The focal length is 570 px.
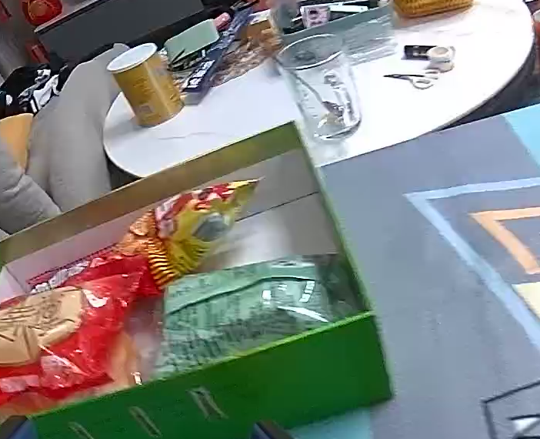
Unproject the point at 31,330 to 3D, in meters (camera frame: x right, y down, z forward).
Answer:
(-0.131, 0.061, 0.293)

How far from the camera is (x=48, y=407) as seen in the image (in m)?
0.285

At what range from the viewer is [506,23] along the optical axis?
0.793 m

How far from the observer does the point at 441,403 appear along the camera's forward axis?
0.279 m

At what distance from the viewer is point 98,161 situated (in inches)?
34.51

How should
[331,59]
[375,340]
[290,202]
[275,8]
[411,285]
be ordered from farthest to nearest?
[275,8], [331,59], [290,202], [411,285], [375,340]

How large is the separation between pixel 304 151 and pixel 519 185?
162 millimetres

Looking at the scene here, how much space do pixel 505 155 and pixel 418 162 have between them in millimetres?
70

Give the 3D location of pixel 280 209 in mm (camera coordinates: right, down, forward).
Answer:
(8, -8, 451)

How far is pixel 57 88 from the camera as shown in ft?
4.741

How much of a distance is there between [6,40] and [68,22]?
312mm

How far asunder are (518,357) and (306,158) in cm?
21.6

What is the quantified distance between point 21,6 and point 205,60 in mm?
1645

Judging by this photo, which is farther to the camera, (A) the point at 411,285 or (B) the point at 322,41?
(B) the point at 322,41

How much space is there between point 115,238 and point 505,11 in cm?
72.7

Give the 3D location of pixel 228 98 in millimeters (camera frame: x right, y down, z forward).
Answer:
(-61, -192, 893)

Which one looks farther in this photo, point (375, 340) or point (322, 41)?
point (322, 41)

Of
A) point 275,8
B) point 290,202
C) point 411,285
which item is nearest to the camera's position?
point 411,285

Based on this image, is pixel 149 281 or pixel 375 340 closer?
pixel 375 340

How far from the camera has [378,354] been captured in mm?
269

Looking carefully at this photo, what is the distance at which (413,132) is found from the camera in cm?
65.3

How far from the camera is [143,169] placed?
31.76 inches

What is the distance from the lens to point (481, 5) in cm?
86.1
